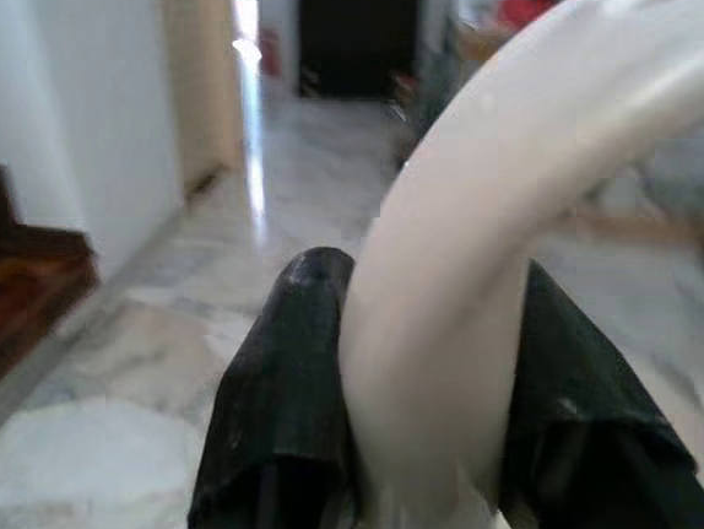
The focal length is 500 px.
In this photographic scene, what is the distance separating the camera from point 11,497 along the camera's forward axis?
0.87 m

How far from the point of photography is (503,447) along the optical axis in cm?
6.1

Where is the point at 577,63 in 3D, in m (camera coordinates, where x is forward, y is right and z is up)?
(0.065, 0.029, 0.026)

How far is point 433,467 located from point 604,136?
4.5 cm

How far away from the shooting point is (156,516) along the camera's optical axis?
2.791ft

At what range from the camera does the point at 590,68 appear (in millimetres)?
63

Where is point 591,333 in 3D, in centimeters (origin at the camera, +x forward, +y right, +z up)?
(6.7, 3.2, -0.9)

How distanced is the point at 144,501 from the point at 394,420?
0.98 metres

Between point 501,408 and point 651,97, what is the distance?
1.62 inches

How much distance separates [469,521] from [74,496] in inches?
40.50

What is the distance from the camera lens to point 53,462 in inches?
36.41

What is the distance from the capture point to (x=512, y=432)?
60 mm

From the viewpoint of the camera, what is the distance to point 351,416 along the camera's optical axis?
59mm

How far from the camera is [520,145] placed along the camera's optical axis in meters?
0.07

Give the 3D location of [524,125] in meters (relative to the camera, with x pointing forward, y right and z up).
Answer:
(0.066, 0.022, 0.018)

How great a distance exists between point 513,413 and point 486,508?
1.4cm

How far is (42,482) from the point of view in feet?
2.92
